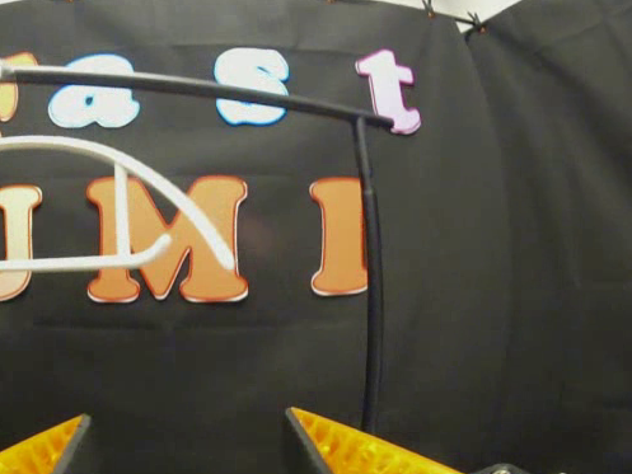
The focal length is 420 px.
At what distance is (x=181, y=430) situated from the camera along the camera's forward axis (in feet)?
2.853

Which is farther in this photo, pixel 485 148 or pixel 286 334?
pixel 485 148

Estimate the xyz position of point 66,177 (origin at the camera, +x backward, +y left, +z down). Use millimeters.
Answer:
(-854, 605, -172)

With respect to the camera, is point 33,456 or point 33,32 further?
point 33,32

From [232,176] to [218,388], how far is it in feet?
1.945

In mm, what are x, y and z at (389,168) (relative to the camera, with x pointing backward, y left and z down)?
(-1080, -207, -203)

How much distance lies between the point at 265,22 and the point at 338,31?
0.229m

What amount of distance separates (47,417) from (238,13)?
1413 mm

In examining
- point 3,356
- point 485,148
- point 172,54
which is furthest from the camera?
point 485,148

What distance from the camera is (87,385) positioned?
82.0cm

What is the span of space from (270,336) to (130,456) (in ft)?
1.685

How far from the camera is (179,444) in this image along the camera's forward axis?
2.831ft

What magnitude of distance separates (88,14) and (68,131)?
1.532 ft

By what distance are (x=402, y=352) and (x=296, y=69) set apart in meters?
0.904

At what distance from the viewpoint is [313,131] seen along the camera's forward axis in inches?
40.95

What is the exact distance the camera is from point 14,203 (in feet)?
2.642

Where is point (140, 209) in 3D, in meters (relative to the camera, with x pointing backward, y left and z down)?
(-0.899, 0.414, -0.076)

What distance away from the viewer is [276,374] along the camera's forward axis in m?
0.950

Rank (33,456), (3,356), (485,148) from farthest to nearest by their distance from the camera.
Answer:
(485,148) → (3,356) → (33,456)

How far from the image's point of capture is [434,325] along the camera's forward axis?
107.0 centimetres

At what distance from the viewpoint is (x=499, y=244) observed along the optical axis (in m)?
1.142

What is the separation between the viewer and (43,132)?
0.843 metres

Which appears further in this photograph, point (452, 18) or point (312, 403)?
point (452, 18)
